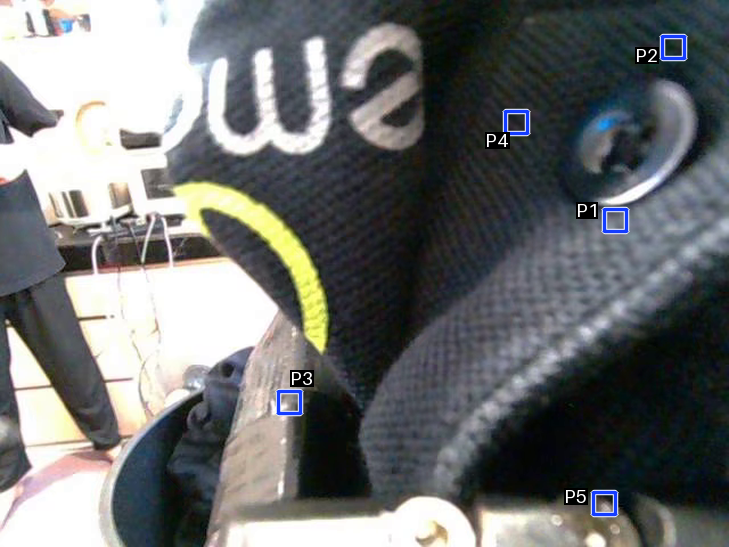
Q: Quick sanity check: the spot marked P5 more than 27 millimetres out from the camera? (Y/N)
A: Y
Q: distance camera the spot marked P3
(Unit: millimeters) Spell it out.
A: sixty-four millimetres
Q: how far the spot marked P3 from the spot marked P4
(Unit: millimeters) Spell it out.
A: fifty millimetres
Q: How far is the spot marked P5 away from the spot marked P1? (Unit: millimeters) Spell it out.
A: thirty-eight millimetres
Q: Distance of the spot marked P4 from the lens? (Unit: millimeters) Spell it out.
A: sixty-two millimetres
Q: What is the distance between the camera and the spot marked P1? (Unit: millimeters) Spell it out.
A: fifty-nine millimetres
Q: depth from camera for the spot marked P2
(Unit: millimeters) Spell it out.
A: fifty-six millimetres
